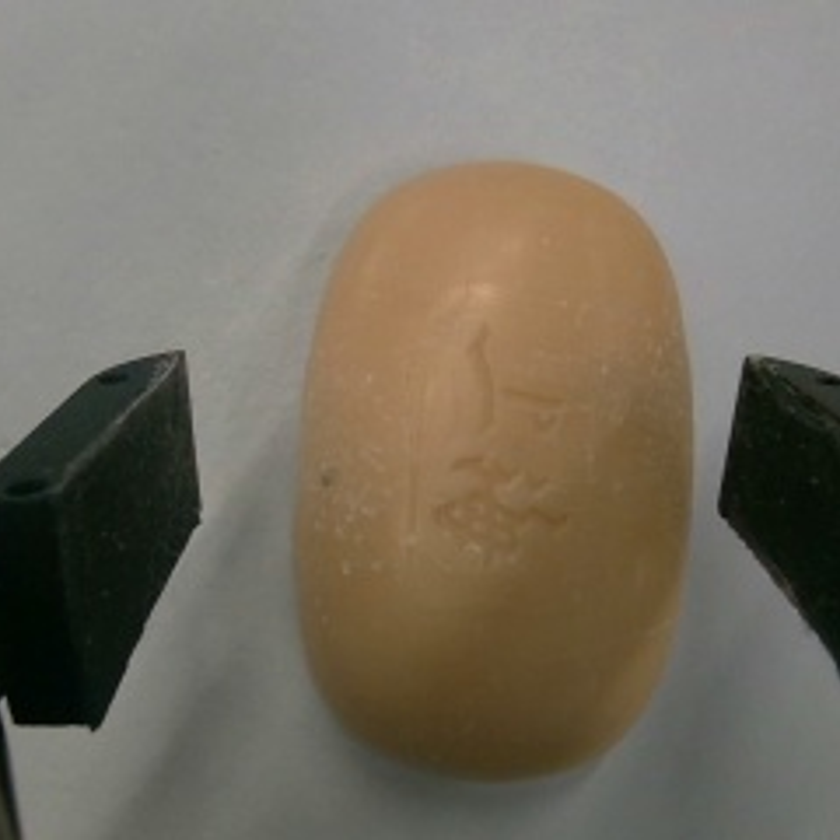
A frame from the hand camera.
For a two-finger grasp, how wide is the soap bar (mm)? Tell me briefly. About 54 millimetres, judging by the image.
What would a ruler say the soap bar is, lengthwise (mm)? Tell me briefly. Approximately 90 millimetres.
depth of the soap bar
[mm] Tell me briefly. About 102 millimetres from the camera.
